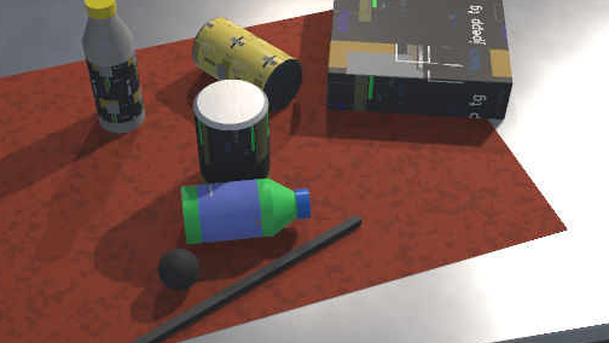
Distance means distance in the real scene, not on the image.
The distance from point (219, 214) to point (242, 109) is 10.5 centimetres.
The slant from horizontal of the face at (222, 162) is 90°.
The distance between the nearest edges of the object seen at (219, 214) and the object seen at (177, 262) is 1.4 centimetres.
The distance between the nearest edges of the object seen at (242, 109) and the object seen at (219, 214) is 0.6 centimetres.
